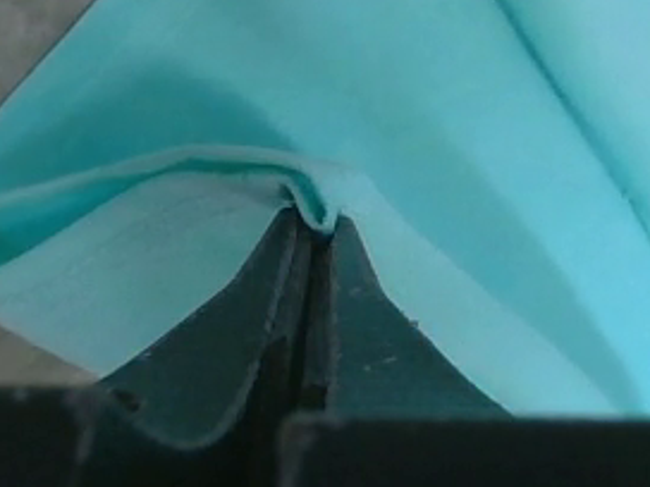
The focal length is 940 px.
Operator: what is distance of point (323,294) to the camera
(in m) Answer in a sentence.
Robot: It's 0.110 metres away.
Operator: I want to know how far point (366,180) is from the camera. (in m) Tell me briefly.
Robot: Depth: 0.240 metres.
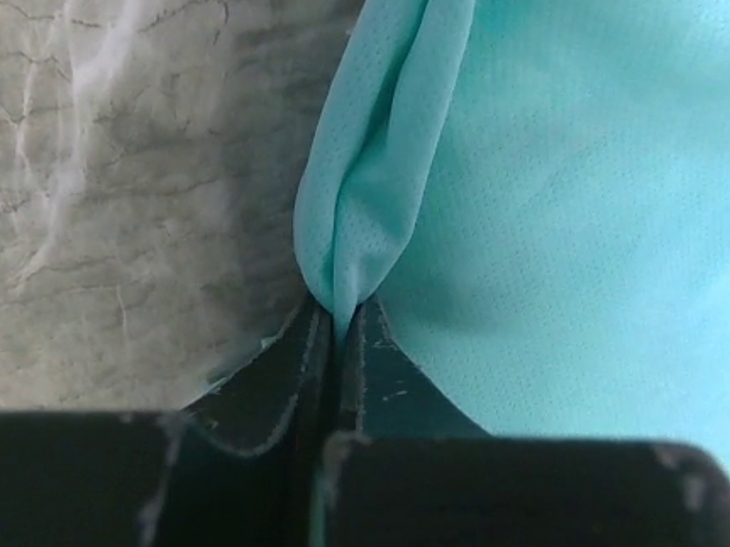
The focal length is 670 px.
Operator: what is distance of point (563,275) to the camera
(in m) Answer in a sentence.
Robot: It's 0.151 metres away.
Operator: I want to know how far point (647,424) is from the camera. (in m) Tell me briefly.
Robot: Depth: 0.181 metres.
